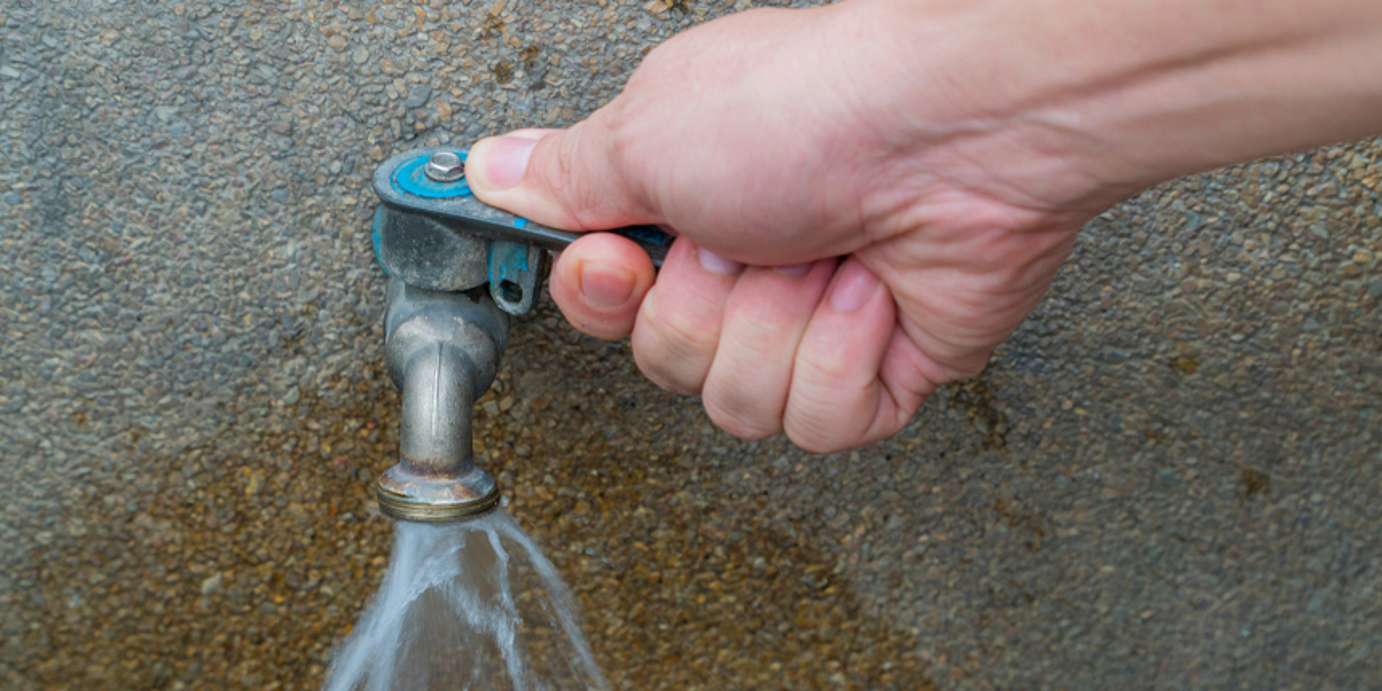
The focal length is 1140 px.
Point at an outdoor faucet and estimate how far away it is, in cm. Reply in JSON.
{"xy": [453, 320], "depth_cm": 26.4}
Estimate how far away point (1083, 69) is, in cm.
18.8
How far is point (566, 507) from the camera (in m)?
0.324
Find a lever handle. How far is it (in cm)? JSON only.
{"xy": [476, 214], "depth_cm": 24.6}
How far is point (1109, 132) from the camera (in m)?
0.194
